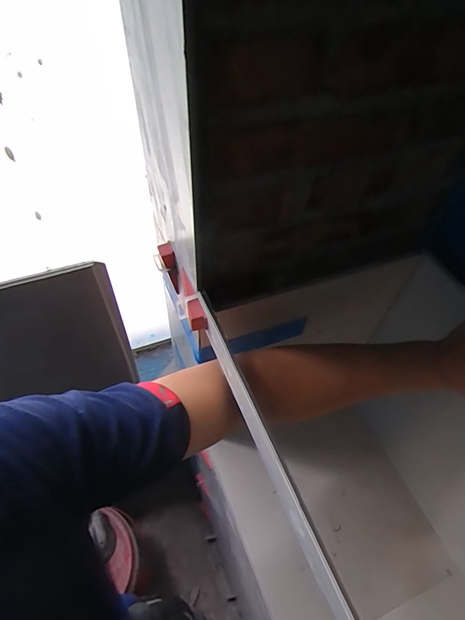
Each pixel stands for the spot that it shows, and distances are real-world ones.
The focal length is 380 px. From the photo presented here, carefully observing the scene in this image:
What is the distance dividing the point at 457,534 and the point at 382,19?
2.220 feet

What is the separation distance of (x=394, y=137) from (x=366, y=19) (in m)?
0.121

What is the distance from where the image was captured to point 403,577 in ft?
1.868

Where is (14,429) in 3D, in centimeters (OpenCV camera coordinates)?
(-13.1, 7.2, 22.4)

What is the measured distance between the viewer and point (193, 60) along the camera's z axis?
0.227 metres

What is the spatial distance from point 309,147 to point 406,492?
1.892 ft

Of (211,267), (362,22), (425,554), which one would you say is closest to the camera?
(362,22)

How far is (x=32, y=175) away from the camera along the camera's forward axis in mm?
583

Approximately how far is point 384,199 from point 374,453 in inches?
17.07

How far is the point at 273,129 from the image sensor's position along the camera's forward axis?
0.318 m

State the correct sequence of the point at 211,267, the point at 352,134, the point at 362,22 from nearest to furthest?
the point at 362,22, the point at 352,134, the point at 211,267

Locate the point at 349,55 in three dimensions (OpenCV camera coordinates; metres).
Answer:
(0.089, -0.193, 0.299)

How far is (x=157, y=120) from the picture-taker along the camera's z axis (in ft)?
1.080

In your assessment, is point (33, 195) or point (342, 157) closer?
point (342, 157)

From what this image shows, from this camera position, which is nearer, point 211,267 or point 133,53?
point 133,53

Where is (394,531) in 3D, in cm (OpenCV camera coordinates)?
(26.8, 36.7, 60.2)

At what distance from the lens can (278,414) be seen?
1.315 ft

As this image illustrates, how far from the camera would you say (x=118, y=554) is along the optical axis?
3.215ft

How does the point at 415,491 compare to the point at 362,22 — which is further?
the point at 415,491

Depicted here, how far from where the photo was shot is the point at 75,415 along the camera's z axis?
25.9 cm

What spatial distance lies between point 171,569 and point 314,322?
3.840 feet

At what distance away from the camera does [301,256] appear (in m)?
0.465

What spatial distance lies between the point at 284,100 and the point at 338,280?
0.214m
